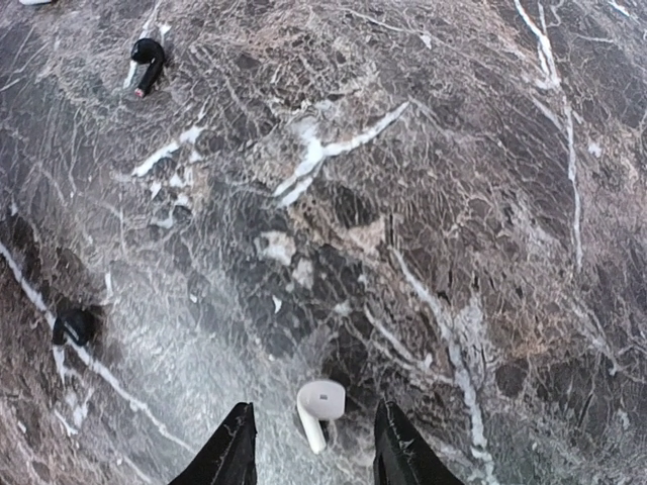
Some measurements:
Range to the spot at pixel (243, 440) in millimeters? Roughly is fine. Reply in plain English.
Maybe 80 millimeters.
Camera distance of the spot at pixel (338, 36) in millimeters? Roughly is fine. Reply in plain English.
Its depth is about 147 millimeters.
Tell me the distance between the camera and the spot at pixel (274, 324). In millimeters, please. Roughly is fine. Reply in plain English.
That's 132 millimeters.
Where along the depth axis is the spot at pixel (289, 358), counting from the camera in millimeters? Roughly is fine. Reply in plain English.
Roughly 130 millimeters from the viewpoint.
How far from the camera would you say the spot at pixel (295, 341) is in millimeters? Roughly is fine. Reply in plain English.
Roughly 130 millimeters.
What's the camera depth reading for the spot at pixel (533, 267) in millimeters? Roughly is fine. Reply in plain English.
Around 125 millimeters.
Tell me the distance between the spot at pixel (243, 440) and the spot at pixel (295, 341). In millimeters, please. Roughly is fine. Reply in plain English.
I get 54 millimeters.
